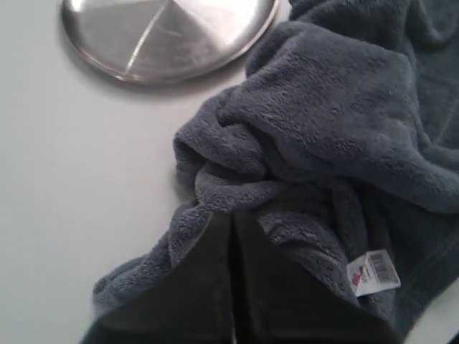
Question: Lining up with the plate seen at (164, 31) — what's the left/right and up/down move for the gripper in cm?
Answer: Left 7.6 cm, up 6.2 cm

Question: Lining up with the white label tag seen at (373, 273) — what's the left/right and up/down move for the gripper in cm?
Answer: Right 11.4 cm, down 11.6 cm

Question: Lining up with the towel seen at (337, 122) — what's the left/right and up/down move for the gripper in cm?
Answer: Right 8.2 cm, up 0.0 cm

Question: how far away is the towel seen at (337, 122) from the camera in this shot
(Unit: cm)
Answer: Roughly 27.1 cm

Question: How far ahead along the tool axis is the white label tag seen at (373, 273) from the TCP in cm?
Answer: Roughly 13.3 cm

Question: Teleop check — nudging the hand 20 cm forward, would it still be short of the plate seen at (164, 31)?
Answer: Yep

